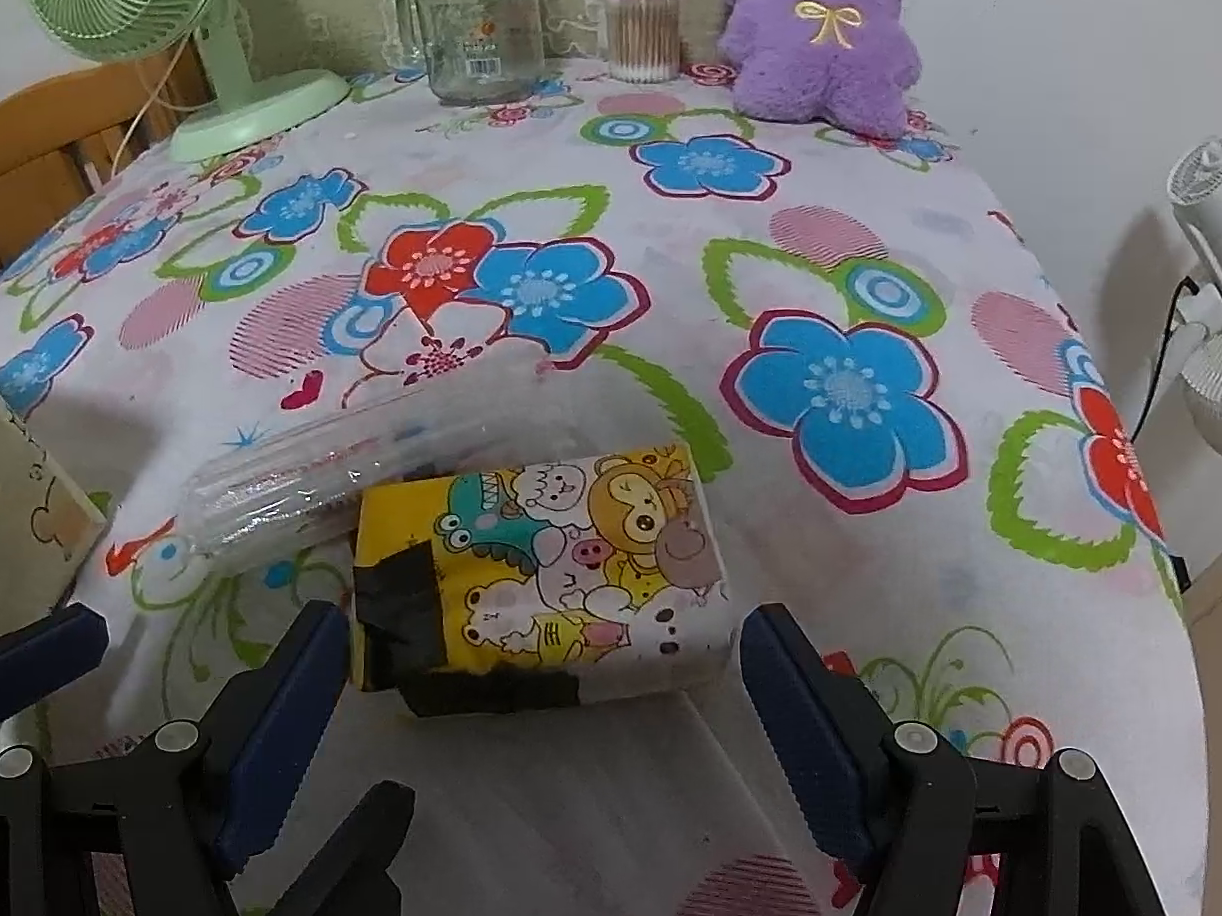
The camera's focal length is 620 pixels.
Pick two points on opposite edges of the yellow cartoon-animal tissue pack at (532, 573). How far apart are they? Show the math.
Physical span: about 4.8 cm
Opposite edges: (517, 468), (551, 706)
Span in pixels = sqrt((551 - 517)^2 + (706 - 468)^2) = 240 px
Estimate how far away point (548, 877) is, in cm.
10.0
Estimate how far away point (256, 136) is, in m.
0.409
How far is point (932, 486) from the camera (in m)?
0.151
